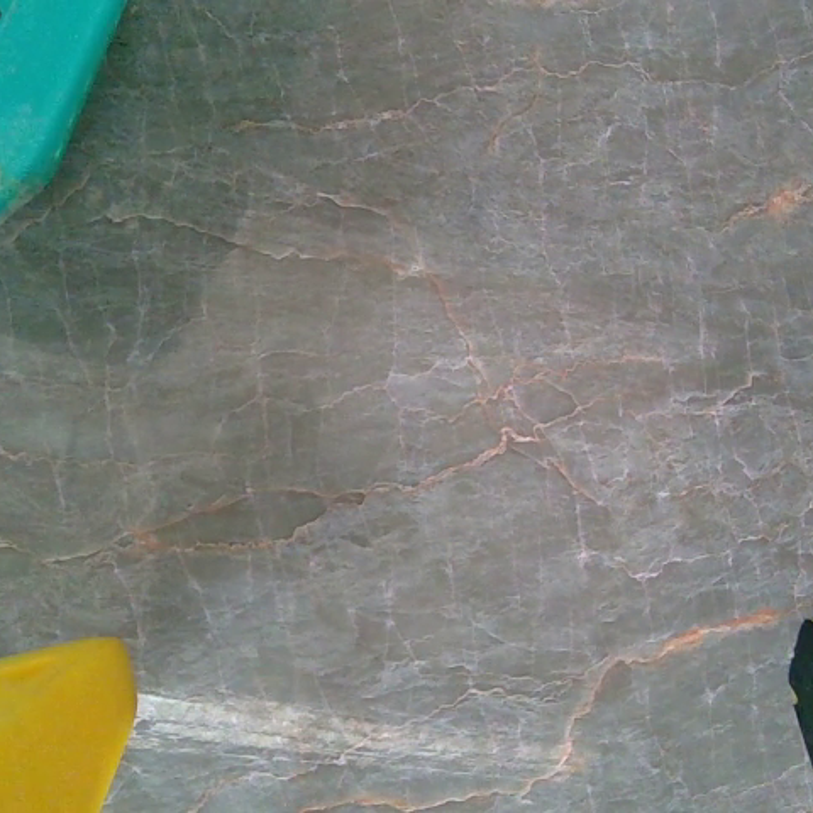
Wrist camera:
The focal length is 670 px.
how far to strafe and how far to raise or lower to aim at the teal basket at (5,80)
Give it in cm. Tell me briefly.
12.0 cm to the left and 7.4 cm up, then it's aligned.
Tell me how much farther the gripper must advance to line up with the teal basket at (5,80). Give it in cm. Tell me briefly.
About 12.2 cm along the axis.
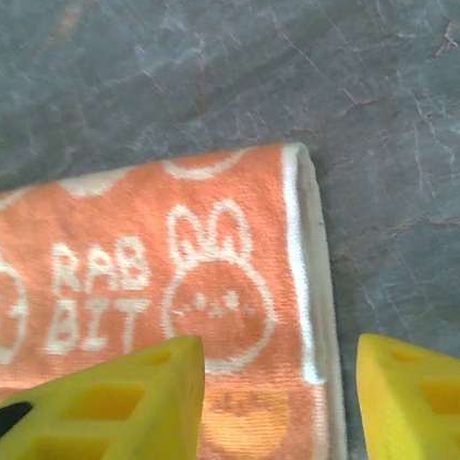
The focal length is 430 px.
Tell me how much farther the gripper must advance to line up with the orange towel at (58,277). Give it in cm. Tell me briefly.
About 8.8 cm along the axis.
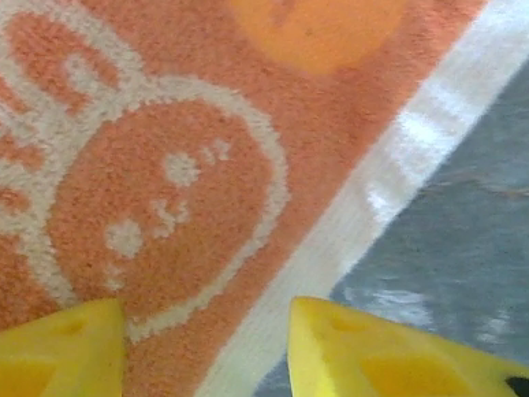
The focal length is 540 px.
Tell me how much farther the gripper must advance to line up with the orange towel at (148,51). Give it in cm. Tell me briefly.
About 3.4 cm along the axis.
